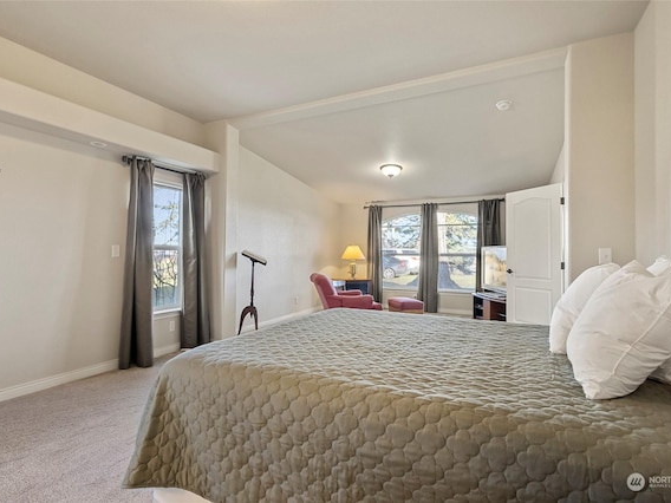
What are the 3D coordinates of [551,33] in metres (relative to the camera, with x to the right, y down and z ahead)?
(1.54, -1.56, 2.51)

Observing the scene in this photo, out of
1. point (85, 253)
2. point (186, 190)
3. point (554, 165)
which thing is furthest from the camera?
point (554, 165)

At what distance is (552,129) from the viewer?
4.00 metres

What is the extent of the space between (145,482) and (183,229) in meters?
3.02

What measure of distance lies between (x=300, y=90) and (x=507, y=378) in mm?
3074

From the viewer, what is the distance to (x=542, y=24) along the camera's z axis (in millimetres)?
2405

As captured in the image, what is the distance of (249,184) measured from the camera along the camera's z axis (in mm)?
5004

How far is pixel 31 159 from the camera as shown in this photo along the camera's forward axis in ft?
9.13

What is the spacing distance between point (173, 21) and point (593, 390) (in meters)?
3.03

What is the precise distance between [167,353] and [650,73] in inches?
188

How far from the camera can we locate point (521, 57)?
2782 mm

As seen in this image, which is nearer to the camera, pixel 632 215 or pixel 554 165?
pixel 632 215

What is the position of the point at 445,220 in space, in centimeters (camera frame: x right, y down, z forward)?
(215, -61, 684)

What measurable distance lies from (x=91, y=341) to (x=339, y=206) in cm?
531

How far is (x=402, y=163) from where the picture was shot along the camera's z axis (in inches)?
206

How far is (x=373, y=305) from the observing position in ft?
16.9

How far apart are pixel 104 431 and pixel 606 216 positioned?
3697 millimetres

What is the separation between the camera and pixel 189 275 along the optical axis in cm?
399

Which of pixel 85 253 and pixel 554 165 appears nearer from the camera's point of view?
pixel 85 253

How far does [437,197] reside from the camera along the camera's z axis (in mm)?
6669

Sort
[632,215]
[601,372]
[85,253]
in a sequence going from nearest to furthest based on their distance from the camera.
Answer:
1. [601,372]
2. [632,215]
3. [85,253]

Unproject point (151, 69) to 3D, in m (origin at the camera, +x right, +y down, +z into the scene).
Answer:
(-1.56, -1.55, 3.00)
